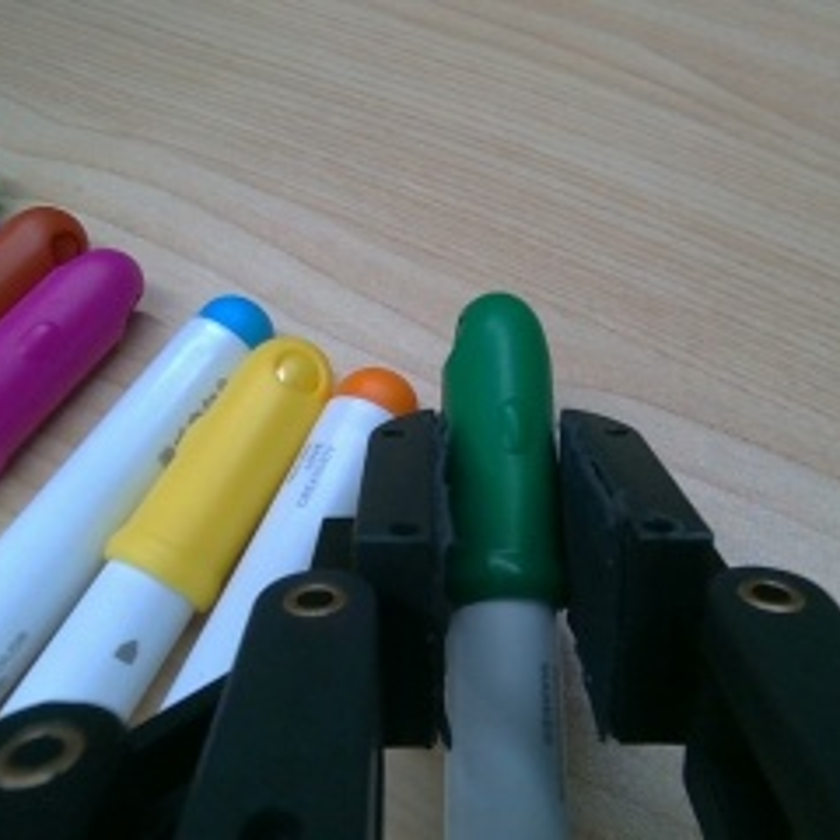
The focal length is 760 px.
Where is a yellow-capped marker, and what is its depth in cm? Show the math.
Location: (176, 544)
Opposite edges: (135, 515), (225, 576)
Apparent span = sqrt((225 - 135)^2 + (576 - 515)^2) = 109 px
Real span: about 1.6 cm
Depth = focal length * real span / apparent span = 760 * 1.6 / 109 = 11.2 cm
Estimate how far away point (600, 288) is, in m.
0.155
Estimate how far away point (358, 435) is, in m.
0.123
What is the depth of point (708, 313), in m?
0.151
